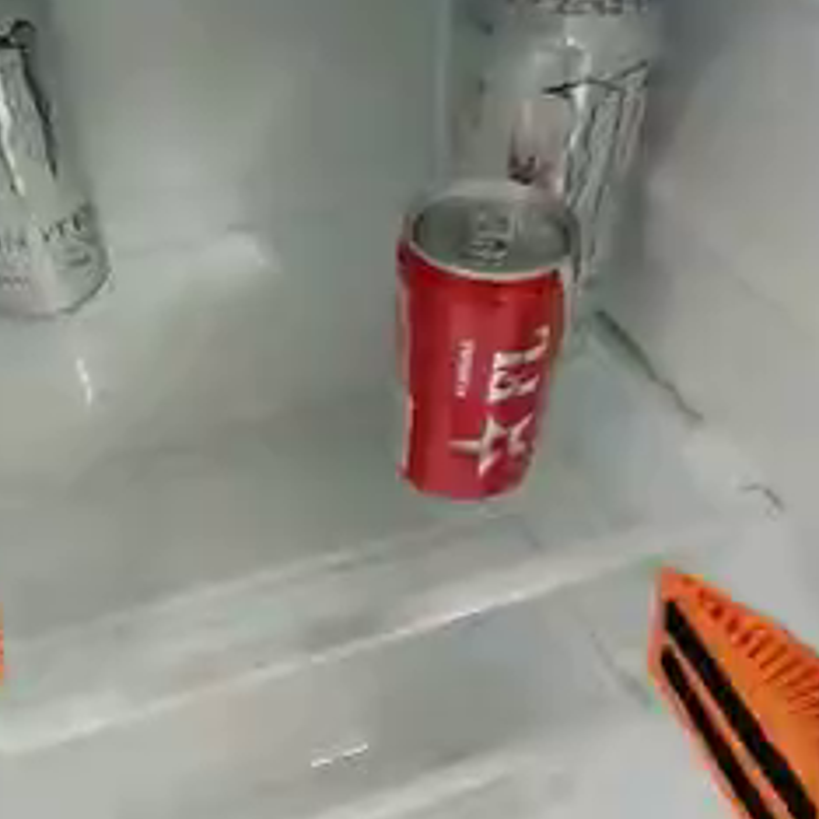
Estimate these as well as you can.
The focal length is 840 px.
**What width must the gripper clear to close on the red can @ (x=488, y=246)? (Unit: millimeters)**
49 millimeters

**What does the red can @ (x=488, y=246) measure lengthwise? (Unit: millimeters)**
109 millimeters

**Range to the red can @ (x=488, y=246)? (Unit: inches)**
9.8 inches

